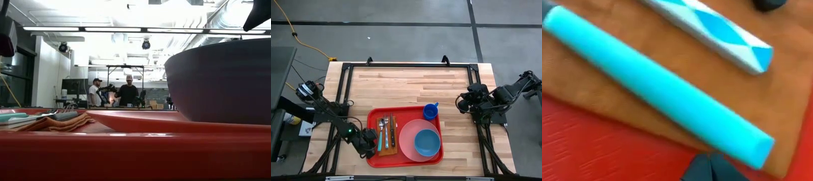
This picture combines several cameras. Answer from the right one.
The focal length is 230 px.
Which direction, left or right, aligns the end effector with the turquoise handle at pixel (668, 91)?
left
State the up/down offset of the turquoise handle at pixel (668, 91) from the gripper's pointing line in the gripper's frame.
up: 3.4 cm
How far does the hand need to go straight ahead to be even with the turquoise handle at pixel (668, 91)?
approx. 0.7 cm
